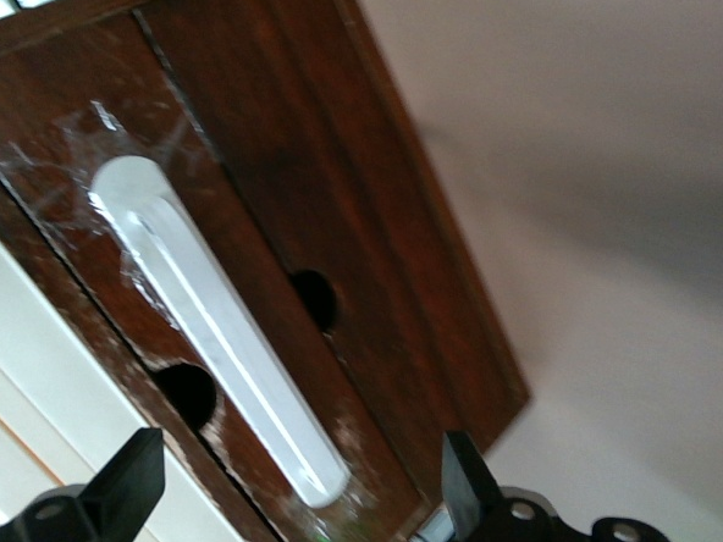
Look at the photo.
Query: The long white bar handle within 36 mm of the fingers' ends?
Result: nope
